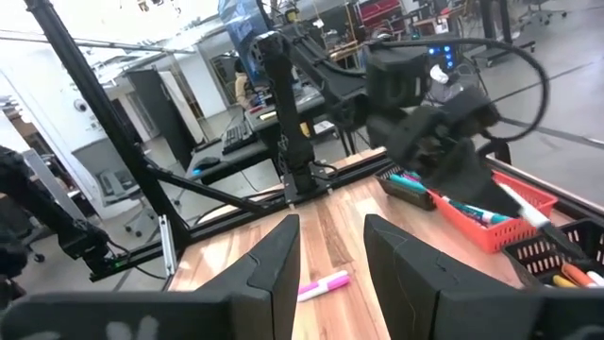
In this image, the pink marker at (336, 280) sits on the gripper's right.
In this image, the black basket at (535, 261) sits on the gripper's right.
In the gripper's forward direction, the gap from the tips to the black basket at (535, 261) measures 21.9 centimeters.
The approach-axis offset between the TCP and the pink marker at (336, 280) is 30.8 centimeters.
